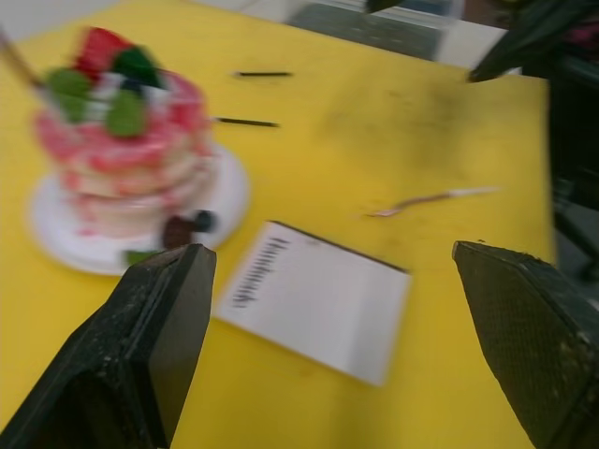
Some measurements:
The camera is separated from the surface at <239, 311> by 19 centimetres.
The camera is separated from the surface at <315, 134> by 30 centimetres.
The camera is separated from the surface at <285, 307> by 19 centimetres.
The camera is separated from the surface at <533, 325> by 7 centimetres.
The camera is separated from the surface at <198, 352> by 8 centimetres.
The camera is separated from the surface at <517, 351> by 7 centimetres.
